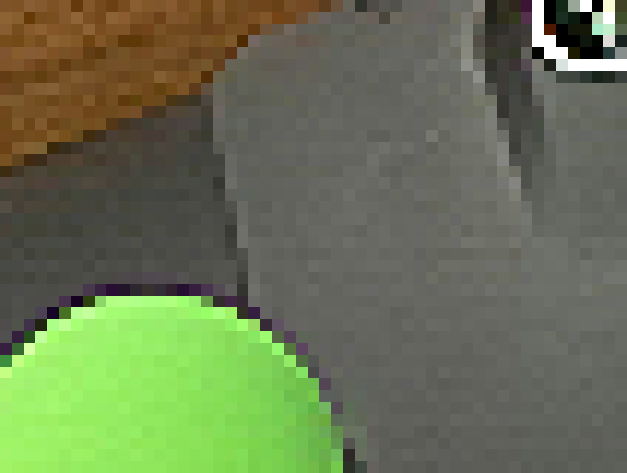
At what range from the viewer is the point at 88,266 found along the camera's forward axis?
0.553m

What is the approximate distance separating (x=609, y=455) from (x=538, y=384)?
36 mm

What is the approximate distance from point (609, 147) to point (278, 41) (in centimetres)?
15.6

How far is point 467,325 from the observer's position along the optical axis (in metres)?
0.430

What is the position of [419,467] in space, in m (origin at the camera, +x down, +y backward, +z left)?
(0.090, -0.417, -0.041)

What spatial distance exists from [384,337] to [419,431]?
4.1cm

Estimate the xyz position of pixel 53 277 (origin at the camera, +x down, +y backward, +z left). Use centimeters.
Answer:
(2.2, -56.1, 13.9)

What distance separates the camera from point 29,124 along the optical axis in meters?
0.825

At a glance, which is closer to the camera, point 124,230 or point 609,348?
point 609,348

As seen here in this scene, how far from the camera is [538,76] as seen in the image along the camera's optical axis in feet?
1.474

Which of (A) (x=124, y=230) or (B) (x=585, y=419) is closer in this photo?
(B) (x=585, y=419)

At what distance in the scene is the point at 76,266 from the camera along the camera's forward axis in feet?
1.826

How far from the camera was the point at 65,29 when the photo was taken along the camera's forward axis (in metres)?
0.829

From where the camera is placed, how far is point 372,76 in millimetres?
475

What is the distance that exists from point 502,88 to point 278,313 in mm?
131

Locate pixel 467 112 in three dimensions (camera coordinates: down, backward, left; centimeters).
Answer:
(-5.1, -45.6, -6.2)

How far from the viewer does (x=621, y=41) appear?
43.6 centimetres

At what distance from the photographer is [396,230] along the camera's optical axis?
0.451 m

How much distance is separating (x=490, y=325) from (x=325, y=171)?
0.100m

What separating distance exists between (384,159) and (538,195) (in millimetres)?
66
